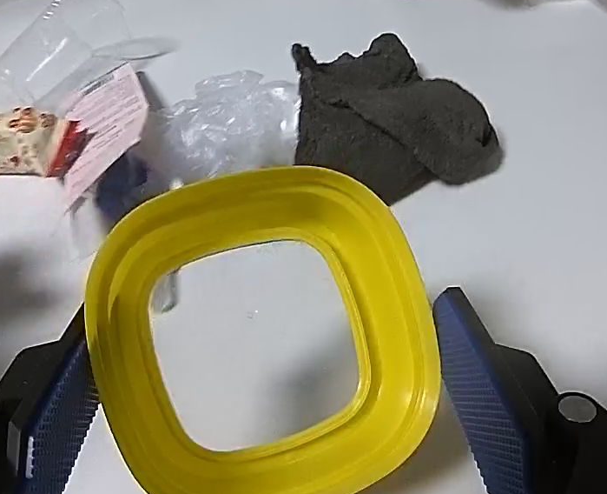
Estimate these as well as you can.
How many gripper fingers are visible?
Two

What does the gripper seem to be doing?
Holding or grasping a yellow frame-like object

I want to know how far pixel <425, 196> is from the camera. Give it in inches.
9.2 inches

Compute the depth of pixel <489, 82> in camera coordinates. Give it in inches.
11.4 inches

Give me the range from the camera to pixel <352, 162>. Give it in inches.
8.7 inches

Camera-to-dark grey cloth near <386, 111> range? Give it in inches.
8.6 inches

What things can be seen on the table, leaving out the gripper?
A yellow rounded-square ring, a dark grey cloth, crumpled clear plastic, a pink paper with print on it, a small cream and red packet and a clear plastic container.

